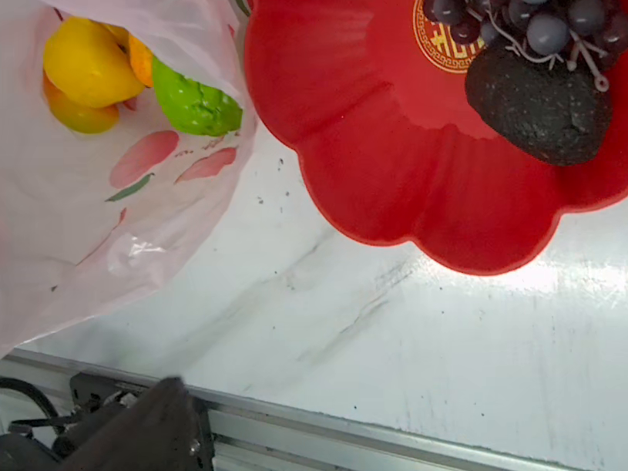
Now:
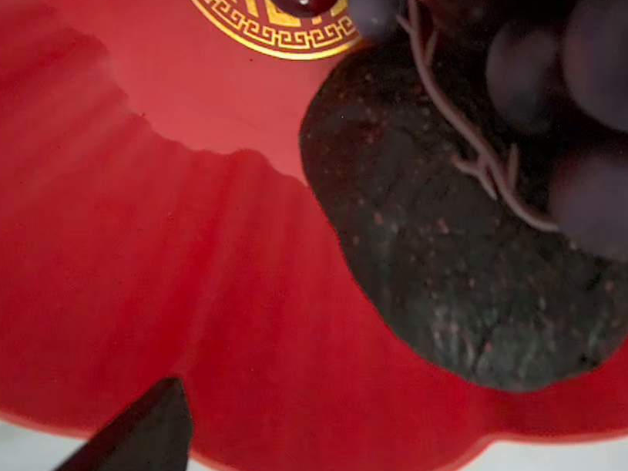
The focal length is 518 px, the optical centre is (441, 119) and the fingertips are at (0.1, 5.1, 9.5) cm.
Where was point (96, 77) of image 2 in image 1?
[389, 99]
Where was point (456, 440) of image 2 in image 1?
[546, 220]
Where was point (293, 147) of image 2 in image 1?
[465, 104]
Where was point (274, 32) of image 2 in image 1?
[456, 62]
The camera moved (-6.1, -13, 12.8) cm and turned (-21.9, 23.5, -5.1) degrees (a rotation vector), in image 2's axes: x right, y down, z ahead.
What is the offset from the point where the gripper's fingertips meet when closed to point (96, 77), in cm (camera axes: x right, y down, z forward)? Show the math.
Match in image 1: (389, 99)
Lens distortion: small
Corrected for the turn = (389, 99) rotated by (21.9, -23.5, 5.1) degrees = (142, -153)
Disparity in y = -153 - 77 = -230 px
Pixels from centre = -153 - 119 = -272 px
Depth = (focal length * move down - pixels from centre * move ahead) / disparity = (518 * (-13) - (-272) * 12.8) / (-230) = (-6734 - (-3481.6)) / (-230) = -3252.4 / (-230) = 14.1 cm
Right of the camera = (x - centre x) * depth / focal length = (96 - 441) * 14.1 / 518 = -9.4 cm
Down from the camera = (y - centre y) * depth / focal length = (77 - 119) * 14.1 / 518 = -1.1 cm
Offset = (right, down, depth) - fingertips = (-9.4, -1.1, 14.1) - (0.1, 5.1, 9.5) = (-9.5, -6.2, 4.6) cm
Would closing now pinch that exact spot? no
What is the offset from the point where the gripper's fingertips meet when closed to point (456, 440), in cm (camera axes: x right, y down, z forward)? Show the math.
Match in image 1: (546, 220)
Lens distortion: small
Corrected for the turn = (546, 220) rotated by (21.9, -23.5, 5.1) degrees = (328, 16)
Disparity in y = 16 - 440 = -424 px
Pixels from centre = 16 - 119 = -103 px
Depth = (focal length * move down - pixels from centre * move ahead) / disparity = (518 * (-13) - (-103) * 12.8) / (-424) = (-6734 - (-1318.4)) / (-424) = -5415.6 / (-424) = 12.8 cm
Right of the camera ≈ 0.4 cm
Down from the camera ≈ 7.4 cm
Offset = (right, down, depth) - fingertips = (0.4, 7.4, 12.8) - (0.1, 5.1, 9.5) = (0.3, 2.3, 3.3) cm
Would closing now pinch that exact spot? no
